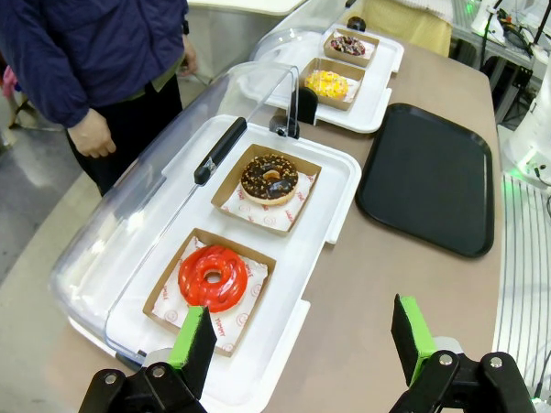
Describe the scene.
Donuts in small cardboard boxes sit on white trays with clear lids raised, on a brown table beside an empty black tray. A person in a dark blue jacket stands on the far side of the trays. Two black gripper fingers with green parts reach in from the bottom of the view.
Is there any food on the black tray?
No, the black tray is empty.
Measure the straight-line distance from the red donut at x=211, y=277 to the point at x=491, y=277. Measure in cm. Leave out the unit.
45.1
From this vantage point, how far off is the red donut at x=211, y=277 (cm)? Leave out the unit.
44.5
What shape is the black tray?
The black tray is a rectangle with rounded corners.
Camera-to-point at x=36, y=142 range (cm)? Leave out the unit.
187.3
